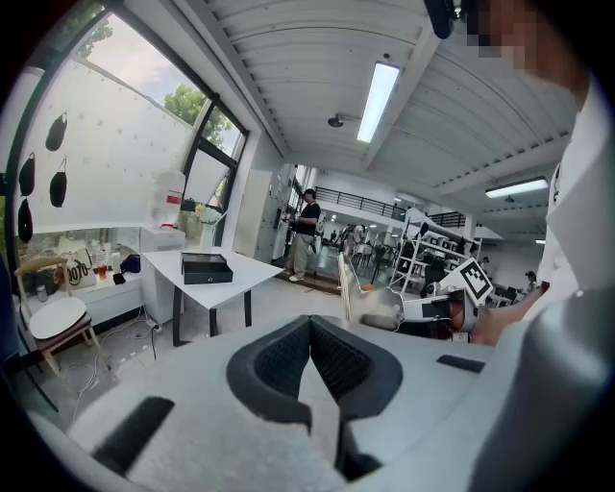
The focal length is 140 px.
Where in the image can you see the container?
(208, 269)

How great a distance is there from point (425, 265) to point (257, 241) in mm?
3318

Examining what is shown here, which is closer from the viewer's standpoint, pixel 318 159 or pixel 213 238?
pixel 213 238

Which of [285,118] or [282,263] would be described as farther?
[282,263]

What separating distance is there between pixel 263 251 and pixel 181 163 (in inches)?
74.16

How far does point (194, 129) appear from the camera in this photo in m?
1.23

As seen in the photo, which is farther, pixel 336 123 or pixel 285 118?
pixel 285 118

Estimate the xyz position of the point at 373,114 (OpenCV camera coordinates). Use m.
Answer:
(0.750, -1.476, 1.241)

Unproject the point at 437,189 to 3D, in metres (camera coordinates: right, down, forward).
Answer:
(3.294, -1.376, 2.814)

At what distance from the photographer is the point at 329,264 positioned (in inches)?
159.94

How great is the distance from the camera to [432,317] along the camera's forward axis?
14.4 cm

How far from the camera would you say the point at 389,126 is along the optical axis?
1463 millimetres

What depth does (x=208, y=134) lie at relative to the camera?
150.7 centimetres

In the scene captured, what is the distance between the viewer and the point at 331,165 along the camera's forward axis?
3212 mm

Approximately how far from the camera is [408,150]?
6.722ft

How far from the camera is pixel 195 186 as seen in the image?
1.73 m

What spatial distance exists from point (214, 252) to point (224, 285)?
618 mm

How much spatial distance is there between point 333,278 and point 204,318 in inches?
104.21
